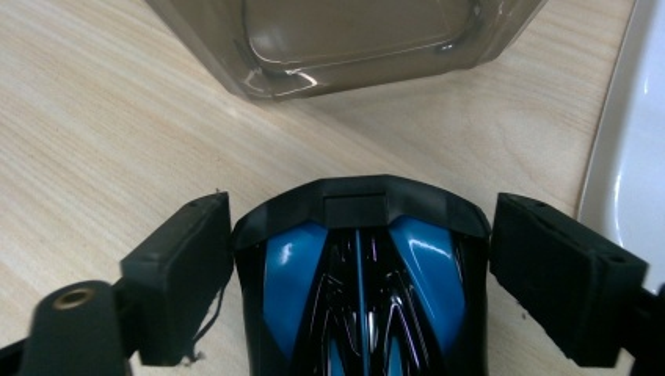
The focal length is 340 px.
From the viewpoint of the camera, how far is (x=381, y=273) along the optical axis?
3.00 inches

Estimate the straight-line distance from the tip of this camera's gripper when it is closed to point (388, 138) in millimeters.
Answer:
35

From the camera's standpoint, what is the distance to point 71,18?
0.167 meters

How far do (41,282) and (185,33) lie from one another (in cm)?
11.9

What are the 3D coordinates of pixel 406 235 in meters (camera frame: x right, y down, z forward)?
(0.017, 0.011, 0.077)

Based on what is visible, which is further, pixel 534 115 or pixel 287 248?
pixel 534 115

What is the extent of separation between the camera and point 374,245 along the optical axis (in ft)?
0.253

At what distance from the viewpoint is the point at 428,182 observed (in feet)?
0.416

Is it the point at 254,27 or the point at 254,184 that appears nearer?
the point at 254,184

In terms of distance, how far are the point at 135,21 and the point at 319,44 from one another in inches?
3.60

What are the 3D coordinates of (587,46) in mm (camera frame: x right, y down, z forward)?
(104, -57, 137)

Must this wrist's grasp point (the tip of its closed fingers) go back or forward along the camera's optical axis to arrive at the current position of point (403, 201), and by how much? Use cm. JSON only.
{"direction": "back", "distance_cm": 3.5}

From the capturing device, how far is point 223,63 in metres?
0.150

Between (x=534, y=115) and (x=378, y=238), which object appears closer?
(x=378, y=238)

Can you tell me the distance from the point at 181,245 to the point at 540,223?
0.246 feet

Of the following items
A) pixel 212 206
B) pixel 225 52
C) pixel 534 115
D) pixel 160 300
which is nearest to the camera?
pixel 160 300

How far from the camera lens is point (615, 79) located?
13.1 centimetres

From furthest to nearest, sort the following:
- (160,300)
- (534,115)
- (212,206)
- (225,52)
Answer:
(225,52), (534,115), (212,206), (160,300)

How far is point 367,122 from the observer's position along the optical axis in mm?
136

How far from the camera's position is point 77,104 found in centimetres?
15.1

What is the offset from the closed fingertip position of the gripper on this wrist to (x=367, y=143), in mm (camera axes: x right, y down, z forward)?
(5, -24, 21)

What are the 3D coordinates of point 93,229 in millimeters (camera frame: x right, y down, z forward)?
(-94, 17, 133)

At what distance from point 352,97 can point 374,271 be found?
0.085m

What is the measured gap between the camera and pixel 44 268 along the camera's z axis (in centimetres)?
13.0

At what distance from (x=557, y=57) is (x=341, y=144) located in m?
0.095

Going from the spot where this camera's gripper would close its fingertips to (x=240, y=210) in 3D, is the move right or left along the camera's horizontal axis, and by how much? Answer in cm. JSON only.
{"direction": "left", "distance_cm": 4.4}

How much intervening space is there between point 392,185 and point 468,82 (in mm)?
83
